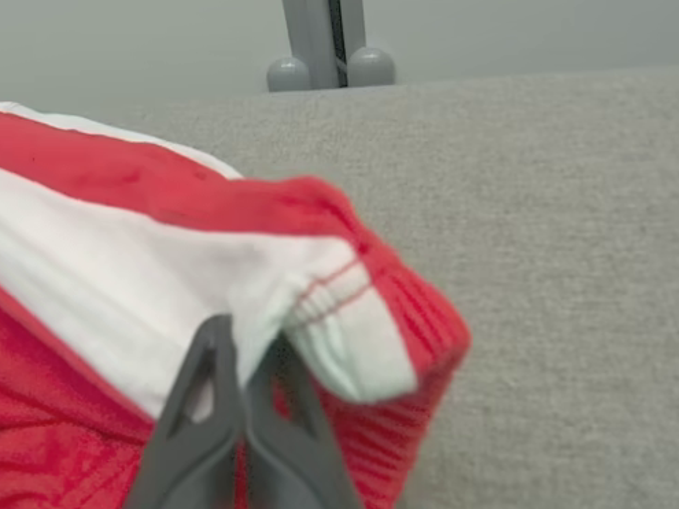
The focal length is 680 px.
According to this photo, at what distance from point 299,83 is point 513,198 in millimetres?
400

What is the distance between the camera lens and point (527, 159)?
236mm

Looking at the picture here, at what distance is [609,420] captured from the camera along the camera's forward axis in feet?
0.504

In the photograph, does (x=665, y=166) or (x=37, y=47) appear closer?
(x=665, y=166)

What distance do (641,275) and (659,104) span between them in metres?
0.103

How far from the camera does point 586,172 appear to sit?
0.744 ft

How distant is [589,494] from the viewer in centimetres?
14.0

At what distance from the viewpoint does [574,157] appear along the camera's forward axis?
236mm

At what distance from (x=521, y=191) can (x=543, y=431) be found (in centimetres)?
9.1

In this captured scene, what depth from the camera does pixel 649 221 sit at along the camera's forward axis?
204mm

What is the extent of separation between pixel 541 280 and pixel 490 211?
3.4 centimetres

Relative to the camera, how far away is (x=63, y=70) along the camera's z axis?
0.619m

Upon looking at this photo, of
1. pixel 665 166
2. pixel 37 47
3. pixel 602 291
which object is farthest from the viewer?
pixel 37 47

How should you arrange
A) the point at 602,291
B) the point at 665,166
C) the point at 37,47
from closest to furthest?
the point at 602,291
the point at 665,166
the point at 37,47

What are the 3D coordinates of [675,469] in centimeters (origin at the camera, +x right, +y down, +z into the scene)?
(6.8, 4.4, 14.4)

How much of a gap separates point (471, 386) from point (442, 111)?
147 mm

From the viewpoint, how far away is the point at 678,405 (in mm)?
155

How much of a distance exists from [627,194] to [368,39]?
1.305ft

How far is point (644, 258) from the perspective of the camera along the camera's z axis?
19.2 cm

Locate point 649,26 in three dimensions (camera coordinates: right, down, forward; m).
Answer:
(0.229, -0.170, 0.543)

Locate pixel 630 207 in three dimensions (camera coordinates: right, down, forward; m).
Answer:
(0.084, -0.014, 0.210)
